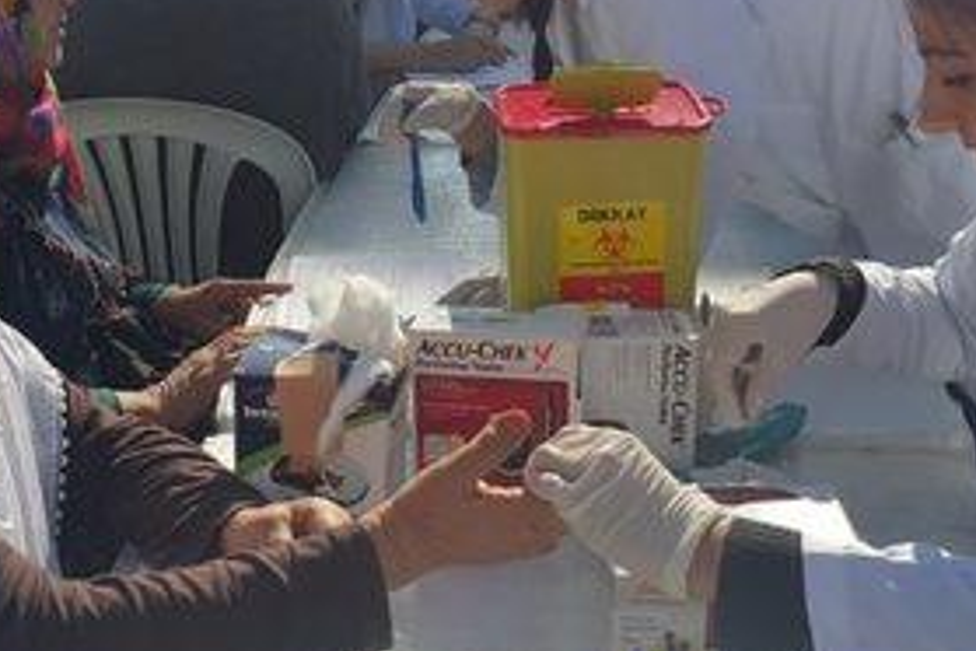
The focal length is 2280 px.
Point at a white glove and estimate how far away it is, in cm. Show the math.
Pixel: (624, 502)
Edges: (543, 446), (694, 554)
Span in the image = √((694 − 543)² + (554 − 446)²) = 186 px
Real span ≈ 13.0 cm
Distance = focal length × real span / span in the image = 2280 × 13.0 / 186 = 159.4 cm
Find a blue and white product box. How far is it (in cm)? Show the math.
Pixel: (309, 404)
Edges: (239, 358), (390, 491)
Span in the image = √((390 − 239)² + (491 − 358)²) = 201 px
Real span ≈ 16.2 cm
Distance = focal length × real span / span in the image = 2280 × 16.2 / 201 = 183.8 cm
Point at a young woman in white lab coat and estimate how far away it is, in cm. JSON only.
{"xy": [697, 5], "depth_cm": 233.2}
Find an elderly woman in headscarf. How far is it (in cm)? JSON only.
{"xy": [5, 54], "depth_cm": 259.7}
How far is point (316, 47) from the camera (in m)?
3.092
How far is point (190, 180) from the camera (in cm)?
311.1
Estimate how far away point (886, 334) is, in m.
2.062
